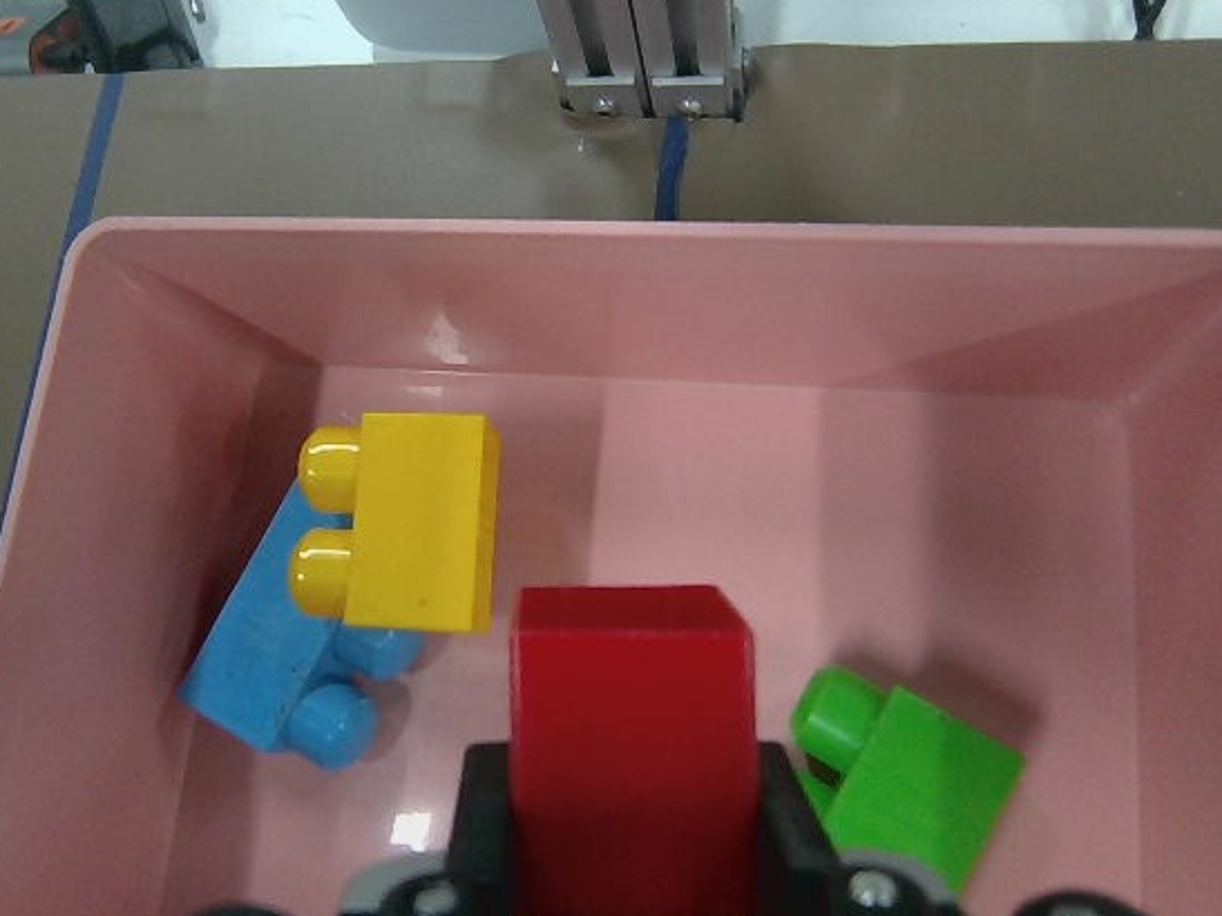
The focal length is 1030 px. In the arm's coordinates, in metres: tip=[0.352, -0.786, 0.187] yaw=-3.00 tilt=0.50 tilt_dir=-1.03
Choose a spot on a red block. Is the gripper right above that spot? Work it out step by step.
Red block: pixel (635, 789)
Where the gripper would land: (626, 812)
Gap right in the image: about 0.005 m
Gap up in the image: about 0.002 m
Image right, in the arm's axes = (cos(yaw), sin(yaw)) = (cos(-3.00), sin(-3.00)) = (-0.990, -0.141)
Image up, in the arm's axes = (-sin(yaw), cos(yaw)) = (0.141, -0.990)
Move = gap right * image right + gap up * image up = 0.005 * (-0.990, -0.141) + 0.002 * (0.141, -0.990) = (-0.005, -0.003) m
Goal = tip + move = (0.352, -0.786) + (-0.005, -0.003) = (0.347, -0.789) m
Length of the move = sqrt((-0.005)^2 + (-0.003)^2) = 0.006 m
Lined up (within 0.02 m)? 0.006 < 0.02, so yes
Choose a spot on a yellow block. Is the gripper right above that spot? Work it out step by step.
Yellow block: pixel (416, 474)
Where the gripper would land: (626, 812)
Gap right in the image: about -0.073 m
Gap up in the image: about 0.094 m
Image right, in the arm's axes = (cos(yaw), sin(yaw)) = (cos(-3.00), sin(-3.00)) = (-0.990, -0.141)
Image up, in the arm's axes = (-sin(yaw), cos(yaw)) = (0.141, -0.990)
Move = gap right * image right + gap up * image up = -0.073 * (-0.990, -0.141) + 0.094 * (0.141, -0.990) = (0.086, -0.083) m
Goal = tip + move = (0.352, -0.786) + (0.086, -0.083) = (0.438, -0.869) m
Length of the move = sqrt(0.086^2 + (-0.083)^2) = 0.120 m
Lined up (within 0.02 m)? 0.120 >= 0.02, so no
